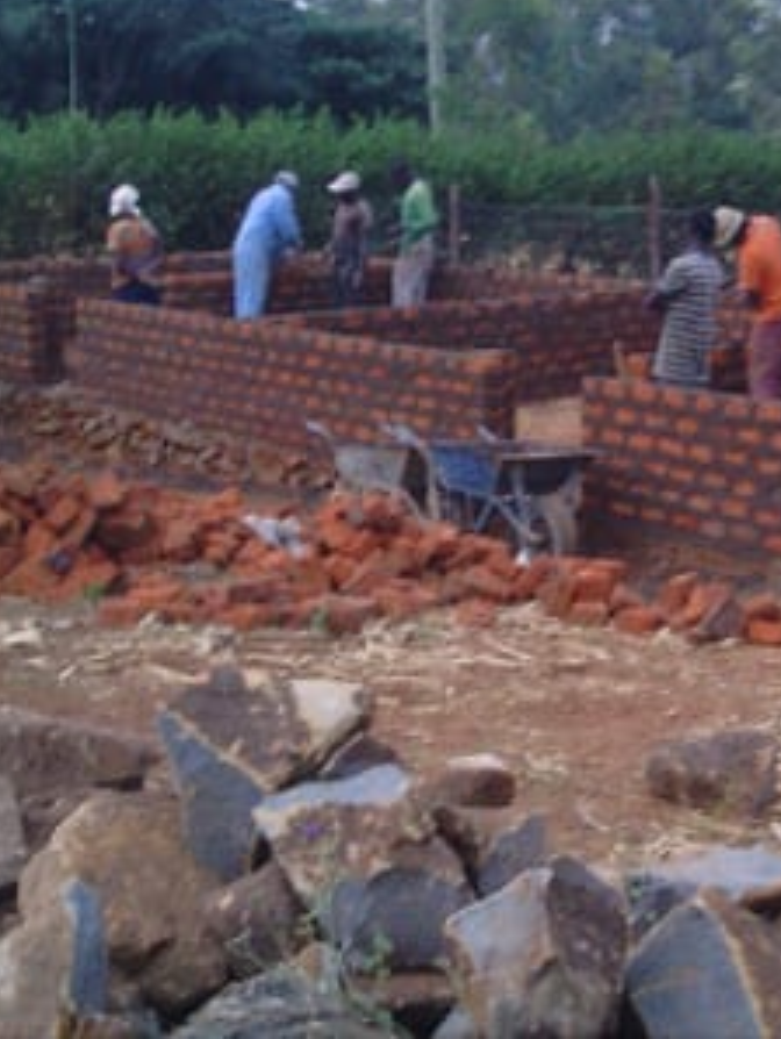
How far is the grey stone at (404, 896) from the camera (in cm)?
433.2
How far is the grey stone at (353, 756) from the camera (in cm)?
510.0
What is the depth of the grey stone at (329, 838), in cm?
456.2
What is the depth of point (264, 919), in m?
4.559
